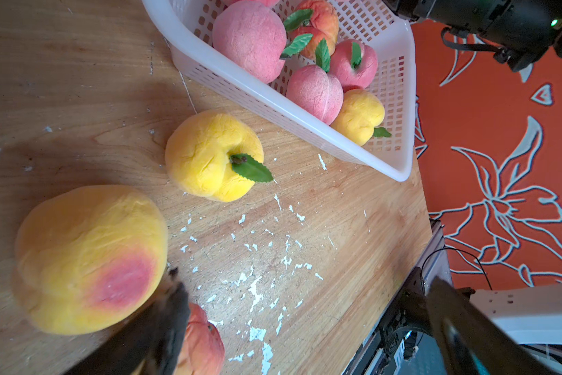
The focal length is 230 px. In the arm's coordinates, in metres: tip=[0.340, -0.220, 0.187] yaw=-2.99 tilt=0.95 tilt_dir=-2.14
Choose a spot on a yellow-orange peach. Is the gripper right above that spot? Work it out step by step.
Yellow-orange peach: at (91, 241)
Going straight down, the gripper lands at: (180, 247)
Error right in the image ~ -0.066 m
Error up in the image ~ 0.016 m
Image right, in the arm's axes = (cos(yaw), sin(yaw)) = (cos(-2.99), sin(-2.99)) = (-0.989, -0.151)
Image up, in the arm's axes = (-sin(yaw), cos(yaw)) = (0.151, -0.989)
Move = error right * image right + error up * image up = -0.066 * (-0.989, -0.151) + 0.016 * (0.151, -0.989) = (0.068, -0.006) m
New position = tip + move = (0.340, -0.220) + (0.068, -0.006) = (0.408, -0.226) m
Distance to move = sqrt(0.068**2 + (-0.006)**2) = 0.068 m
Lined up (within 0.02 m)? 0.068 >= 0.02, so no
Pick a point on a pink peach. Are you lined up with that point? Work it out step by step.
Pink peach: at (248, 27)
Going straight down, the gripper lands at: (180, 247)
Error right in the image ~ 0.019 m
Error up in the image ~ 0.181 m
Image right, in the arm's axes = (cos(yaw), sin(yaw)) = (cos(-2.99), sin(-2.99)) = (-0.989, -0.151)
Image up, in the arm's axes = (-sin(yaw), cos(yaw)) = (0.151, -0.989)
Move = error right * image right + error up * image up = 0.019 * (-0.989, -0.151) + 0.181 * (0.151, -0.989) = (0.009, -0.182) m
New position = tip + move = (0.340, -0.220) + (0.009, -0.182) = (0.349, -0.402) m
Distance to move = sqrt(0.009**2 + (-0.182)**2) = 0.182 m
Lined up (within 0.02 m)? 0.182 >= 0.02, so no
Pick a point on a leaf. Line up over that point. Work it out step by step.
Leaf: at (246, 166)
Going straight down, the gripper lands at: (180, 247)
Error right in the image ~ 0.021 m
Error up in the image ~ 0.064 m
Image right, in the arm's axes = (cos(yaw), sin(yaw)) = (cos(-2.99), sin(-2.99)) = (-0.989, -0.151)
Image up, in the arm's axes = (-sin(yaw), cos(yaw)) = (0.151, -0.989)
Move = error right * image right + error up * image up = 0.021 * (-0.989, -0.151) + 0.064 * (0.151, -0.989) = (-0.011, -0.066) m
New position = tip + move = (0.340, -0.220) + (-0.011, -0.066) = (0.329, -0.286) m
Distance to move = sqrt((-0.011)**2 + (-0.066)**2) = 0.067 m
Already lined up (within 0.02 m)? 0.067 >= 0.02, so no
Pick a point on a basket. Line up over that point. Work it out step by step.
Basket: at (371, 19)
Going straight down, the gripper lands at: (180, 247)
Error right in the image ~ 0.218 m
Error up in the image ~ 0.299 m
Image right, in the arm's axes = (cos(yaw), sin(yaw)) = (cos(-2.99), sin(-2.99)) = (-0.989, -0.151)
Image up, in the arm's axes = (-sin(yaw), cos(yaw)) = (0.151, -0.989)
Move = error right * image right + error up * image up = 0.218 * (-0.989, -0.151) + 0.299 * (0.151, -0.989) = (-0.170, -0.329) m
New position = tip + move = (0.340, -0.220) + (-0.170, -0.329) = (0.170, -0.549) m
Distance to move = sqrt((-0.170)**2 + (-0.329)**2) = 0.370 m
Already lined up (within 0.02 m)? 0.370 >= 0.02, so no
